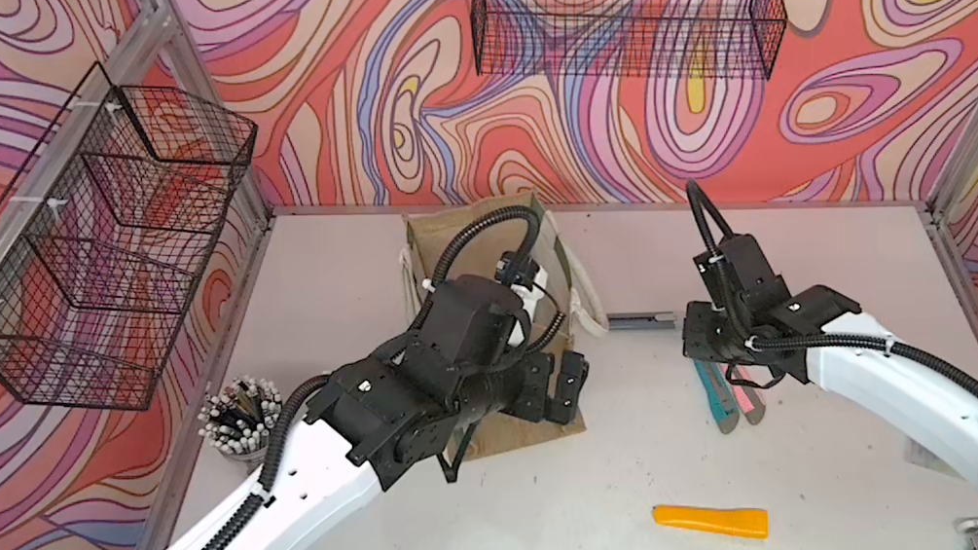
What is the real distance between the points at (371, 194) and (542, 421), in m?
0.738
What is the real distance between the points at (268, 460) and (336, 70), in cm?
75.3
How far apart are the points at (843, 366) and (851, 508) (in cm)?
41.4
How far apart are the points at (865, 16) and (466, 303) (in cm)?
79.0
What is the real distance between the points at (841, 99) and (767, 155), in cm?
14.3
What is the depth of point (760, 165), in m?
1.214
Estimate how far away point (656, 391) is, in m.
1.002
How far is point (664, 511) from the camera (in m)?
0.898
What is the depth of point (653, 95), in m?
1.108
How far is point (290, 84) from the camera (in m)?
1.073
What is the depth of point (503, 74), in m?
1.079
